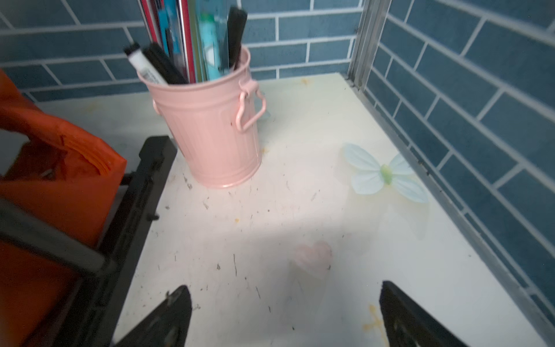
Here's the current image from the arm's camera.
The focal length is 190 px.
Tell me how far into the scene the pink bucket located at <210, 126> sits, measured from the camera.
17.2 centimeters
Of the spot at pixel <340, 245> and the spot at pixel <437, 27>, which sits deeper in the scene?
the spot at pixel <437, 27>
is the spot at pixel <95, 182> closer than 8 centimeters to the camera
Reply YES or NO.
NO
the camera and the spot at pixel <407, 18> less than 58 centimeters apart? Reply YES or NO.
YES
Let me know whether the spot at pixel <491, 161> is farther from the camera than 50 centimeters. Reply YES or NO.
NO
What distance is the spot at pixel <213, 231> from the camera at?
20.1 centimeters
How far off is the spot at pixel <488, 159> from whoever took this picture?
23.4 centimeters
